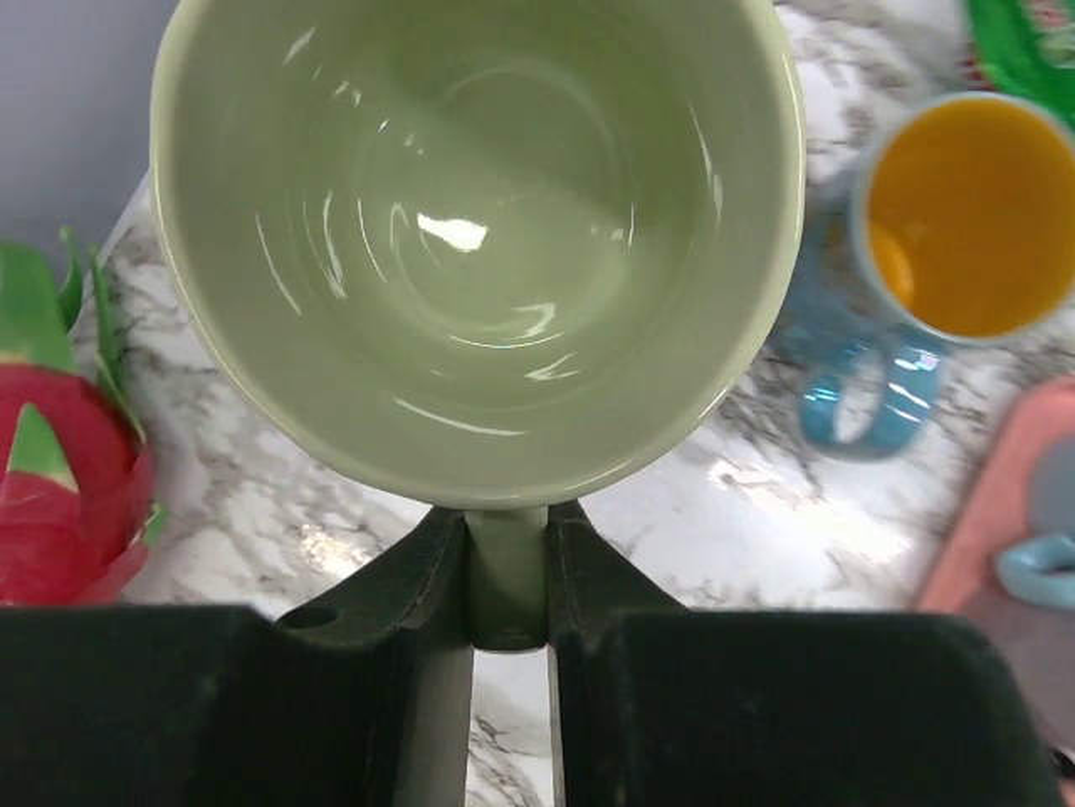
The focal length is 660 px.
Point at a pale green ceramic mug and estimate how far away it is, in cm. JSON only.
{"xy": [479, 239], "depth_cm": 14.3}
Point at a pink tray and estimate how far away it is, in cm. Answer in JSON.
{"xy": [991, 525], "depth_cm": 32.4}
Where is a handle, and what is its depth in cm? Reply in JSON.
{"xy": [912, 353], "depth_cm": 22.5}
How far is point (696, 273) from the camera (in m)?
0.121
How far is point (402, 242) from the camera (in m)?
0.140
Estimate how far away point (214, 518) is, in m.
0.323
